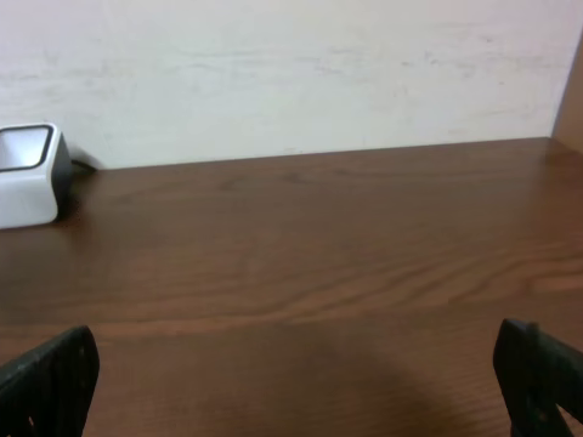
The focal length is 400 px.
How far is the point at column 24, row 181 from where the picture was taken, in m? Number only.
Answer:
0.421
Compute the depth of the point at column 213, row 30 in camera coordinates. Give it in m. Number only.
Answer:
0.498
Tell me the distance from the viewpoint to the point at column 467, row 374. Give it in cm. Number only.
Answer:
26.9
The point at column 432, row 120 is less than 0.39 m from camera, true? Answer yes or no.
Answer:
No.
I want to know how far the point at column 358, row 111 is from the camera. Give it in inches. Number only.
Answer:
22.5
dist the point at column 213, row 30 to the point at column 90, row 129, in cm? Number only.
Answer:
21.9
